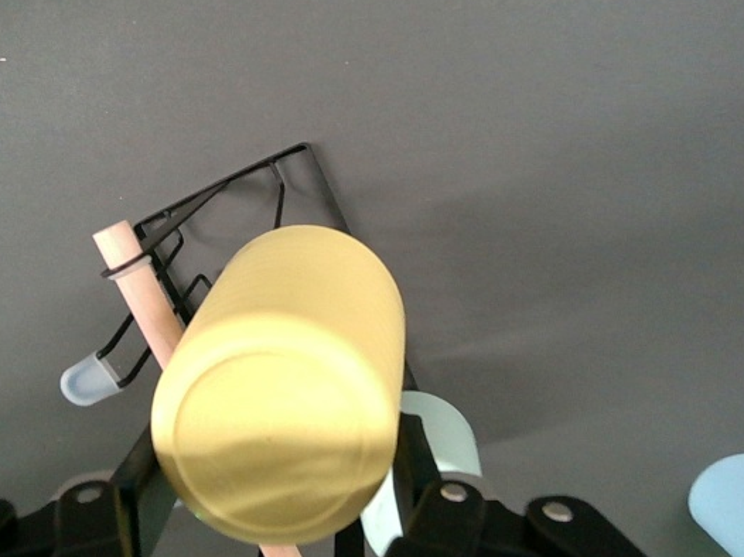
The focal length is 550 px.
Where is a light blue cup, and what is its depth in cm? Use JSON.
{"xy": [727, 516], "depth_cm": 38.8}
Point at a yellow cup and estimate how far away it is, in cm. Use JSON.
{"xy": [279, 395], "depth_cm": 12.5}
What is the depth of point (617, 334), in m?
0.387
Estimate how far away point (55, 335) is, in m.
0.403
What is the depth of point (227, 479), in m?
0.129
